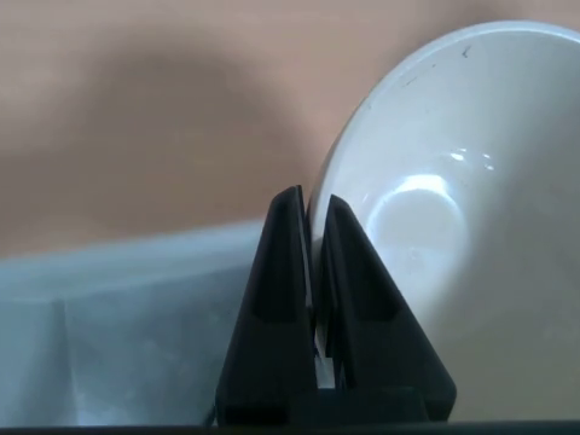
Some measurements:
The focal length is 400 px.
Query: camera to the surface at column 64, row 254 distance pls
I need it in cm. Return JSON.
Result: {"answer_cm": 23.5}
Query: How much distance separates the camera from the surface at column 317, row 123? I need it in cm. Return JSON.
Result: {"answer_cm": 29.5}
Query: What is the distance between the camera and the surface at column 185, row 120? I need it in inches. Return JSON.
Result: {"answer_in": 10.7}
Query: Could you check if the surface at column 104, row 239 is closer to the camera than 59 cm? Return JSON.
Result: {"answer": true}
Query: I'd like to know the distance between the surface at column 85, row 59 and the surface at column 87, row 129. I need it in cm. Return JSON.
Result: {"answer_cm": 4.8}
